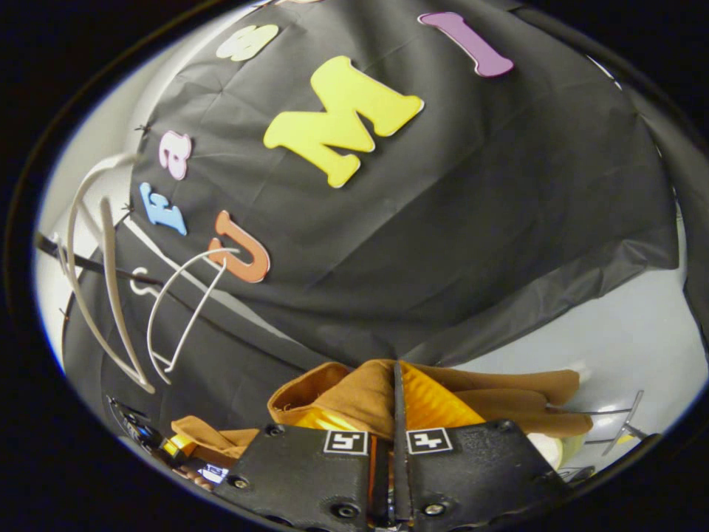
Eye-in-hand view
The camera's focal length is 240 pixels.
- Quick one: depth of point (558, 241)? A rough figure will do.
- Depth: 60 centimetres.
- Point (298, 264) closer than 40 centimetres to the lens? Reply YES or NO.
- NO
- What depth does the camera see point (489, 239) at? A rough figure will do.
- That's 62 centimetres.
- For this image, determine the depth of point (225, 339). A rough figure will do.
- Roughly 72 centimetres.
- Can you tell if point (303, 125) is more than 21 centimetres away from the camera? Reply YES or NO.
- YES
